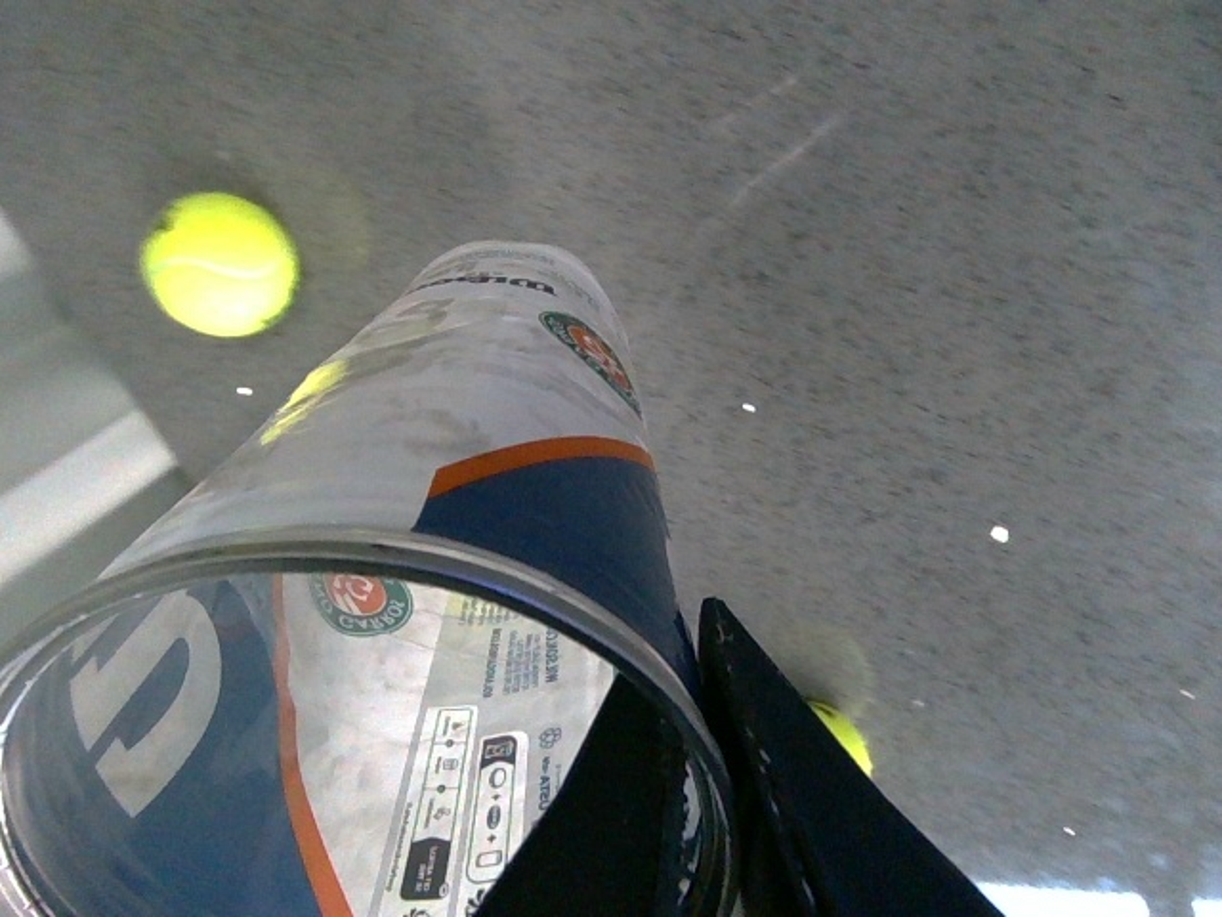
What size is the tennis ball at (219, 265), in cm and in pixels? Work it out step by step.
Physical span ≈ 7.0 cm
Edges: (189, 328), (251, 203)
Span in the image = √((251 − 189)² + (328 − 203)²) = 140 px
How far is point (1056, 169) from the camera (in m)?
0.28
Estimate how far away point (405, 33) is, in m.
0.32
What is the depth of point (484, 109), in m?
0.33
